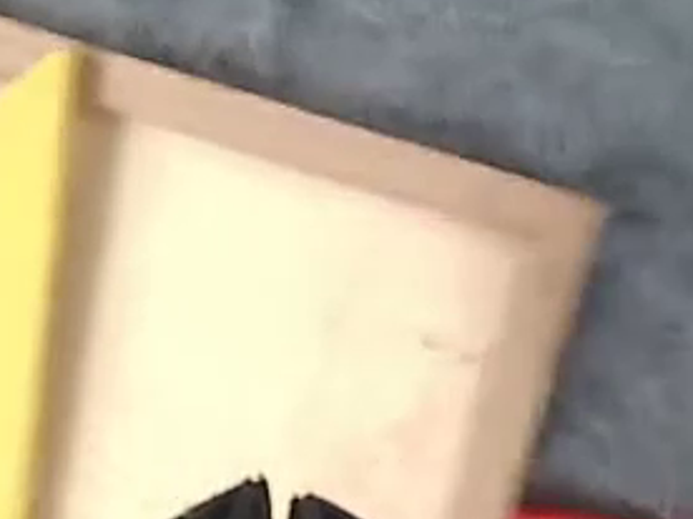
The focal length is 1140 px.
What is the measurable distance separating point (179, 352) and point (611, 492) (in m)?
0.082

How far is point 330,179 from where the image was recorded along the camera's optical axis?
19.9 cm

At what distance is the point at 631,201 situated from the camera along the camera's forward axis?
201 mm

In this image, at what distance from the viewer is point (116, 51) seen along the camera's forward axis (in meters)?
0.202

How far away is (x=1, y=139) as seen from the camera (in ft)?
0.636

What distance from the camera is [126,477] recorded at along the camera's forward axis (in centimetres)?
20.4

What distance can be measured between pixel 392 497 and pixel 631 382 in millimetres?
47

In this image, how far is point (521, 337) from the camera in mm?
199

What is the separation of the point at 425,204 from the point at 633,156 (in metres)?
0.037

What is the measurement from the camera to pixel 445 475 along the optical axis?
0.203m

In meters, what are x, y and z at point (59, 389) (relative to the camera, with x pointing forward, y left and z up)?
(0.204, 0.052, -0.024)

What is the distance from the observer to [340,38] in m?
0.201

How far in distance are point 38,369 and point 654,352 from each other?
0.108 meters

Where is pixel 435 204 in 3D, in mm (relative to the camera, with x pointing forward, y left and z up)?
(199, -15, 10)

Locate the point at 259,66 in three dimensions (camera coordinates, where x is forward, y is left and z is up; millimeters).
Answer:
(201, 15, 34)

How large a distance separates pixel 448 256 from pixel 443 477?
1.56 inches

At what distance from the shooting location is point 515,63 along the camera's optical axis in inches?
7.86

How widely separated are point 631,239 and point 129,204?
0.290 ft
